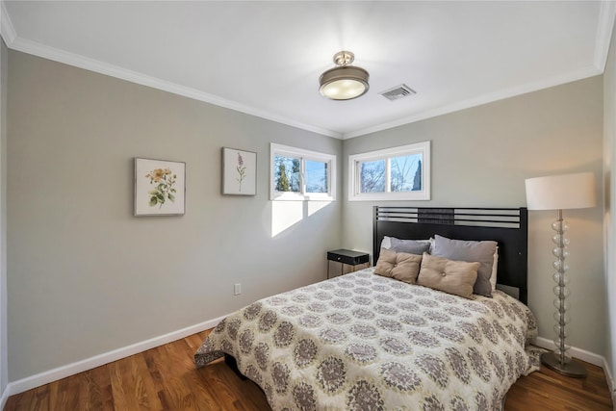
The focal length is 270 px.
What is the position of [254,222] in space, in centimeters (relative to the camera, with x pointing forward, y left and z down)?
(320, 64, 21)

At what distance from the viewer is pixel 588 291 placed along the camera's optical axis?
2.23 m

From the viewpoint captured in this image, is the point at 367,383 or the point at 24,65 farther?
the point at 24,65

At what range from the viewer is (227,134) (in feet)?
9.73

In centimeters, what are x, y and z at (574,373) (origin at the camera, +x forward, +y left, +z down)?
(204, -202, 128)

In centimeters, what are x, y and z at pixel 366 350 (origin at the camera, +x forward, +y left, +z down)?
(146, -32, 79)

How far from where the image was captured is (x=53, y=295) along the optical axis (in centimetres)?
202

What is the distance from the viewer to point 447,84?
2.49 metres

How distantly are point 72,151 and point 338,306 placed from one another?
2373 mm

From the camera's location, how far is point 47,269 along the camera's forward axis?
200cm

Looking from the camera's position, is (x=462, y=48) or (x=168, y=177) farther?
(x=168, y=177)

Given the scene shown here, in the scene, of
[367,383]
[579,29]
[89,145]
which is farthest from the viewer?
[89,145]

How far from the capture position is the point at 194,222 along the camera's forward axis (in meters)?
2.72

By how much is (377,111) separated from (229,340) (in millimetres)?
2831

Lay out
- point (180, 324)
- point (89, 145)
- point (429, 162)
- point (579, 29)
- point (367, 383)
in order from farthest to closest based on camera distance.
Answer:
point (429, 162)
point (180, 324)
point (89, 145)
point (579, 29)
point (367, 383)

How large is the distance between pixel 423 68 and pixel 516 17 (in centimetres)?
67

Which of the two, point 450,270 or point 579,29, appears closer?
point 579,29

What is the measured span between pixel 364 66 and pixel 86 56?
2.17m

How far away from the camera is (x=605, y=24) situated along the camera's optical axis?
65.4 inches

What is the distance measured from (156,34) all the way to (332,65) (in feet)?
4.20

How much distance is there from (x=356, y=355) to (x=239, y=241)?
1977 mm

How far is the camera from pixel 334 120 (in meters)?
3.58

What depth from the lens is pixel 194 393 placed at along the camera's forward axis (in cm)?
191
